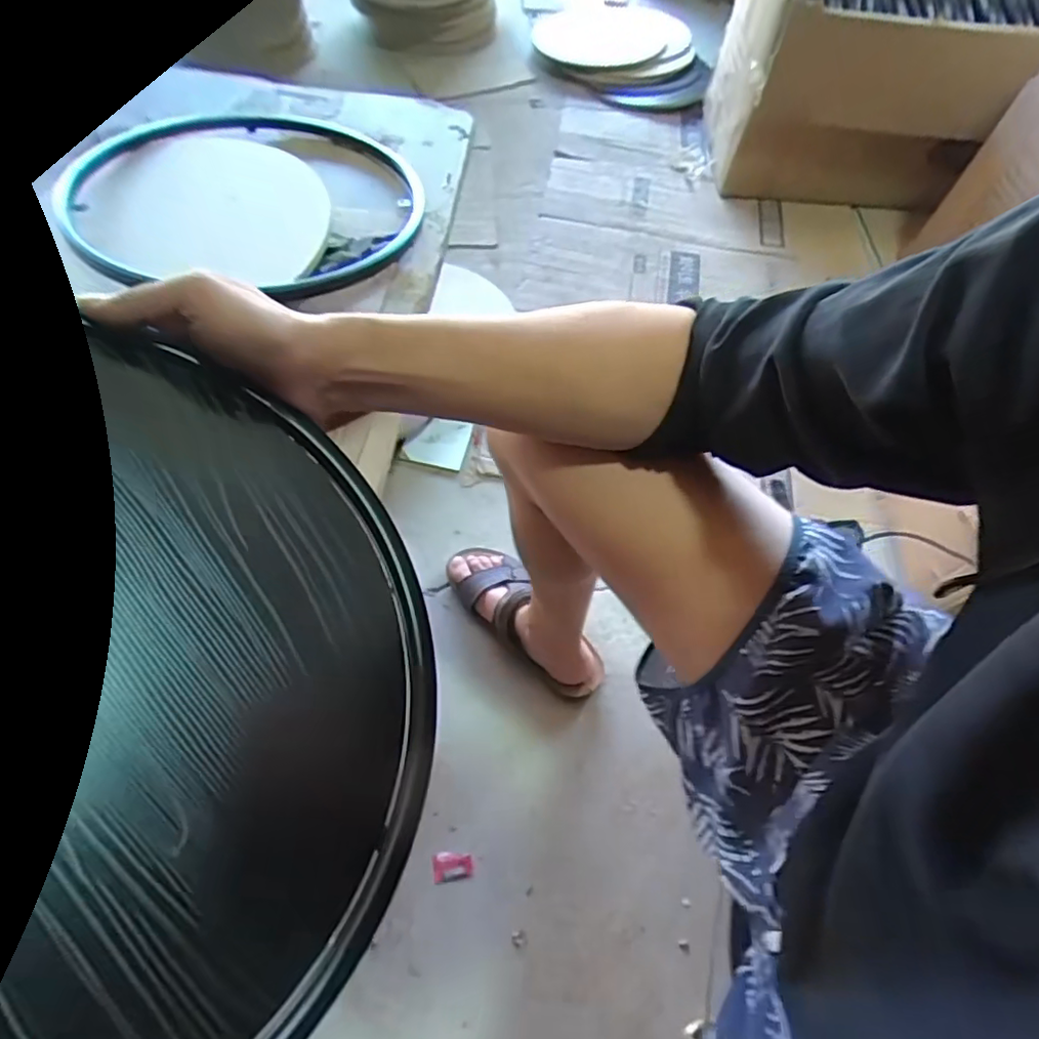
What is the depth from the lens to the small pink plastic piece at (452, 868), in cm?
77.3
